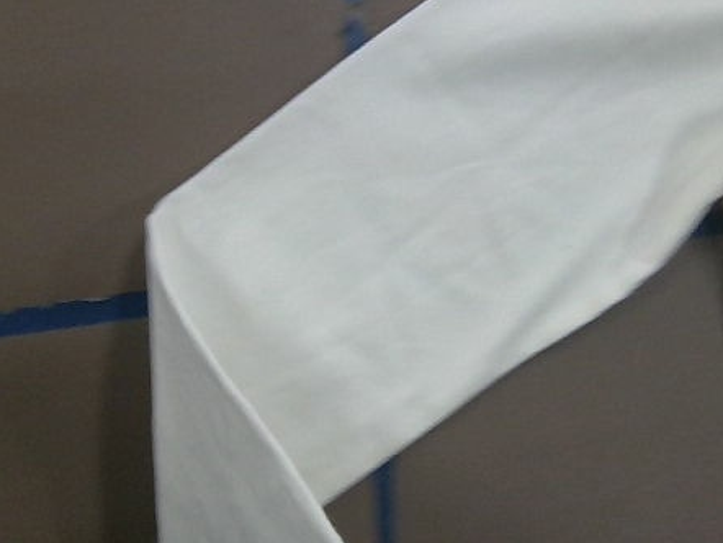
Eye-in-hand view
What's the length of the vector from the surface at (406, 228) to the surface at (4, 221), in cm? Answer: 16.5 cm
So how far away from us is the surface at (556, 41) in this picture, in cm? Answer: 34.7 cm
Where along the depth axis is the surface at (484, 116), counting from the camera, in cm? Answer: 34.5 cm
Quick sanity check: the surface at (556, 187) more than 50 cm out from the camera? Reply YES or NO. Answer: NO
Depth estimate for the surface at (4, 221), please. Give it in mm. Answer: 301 mm
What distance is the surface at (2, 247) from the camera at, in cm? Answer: 30.1 cm
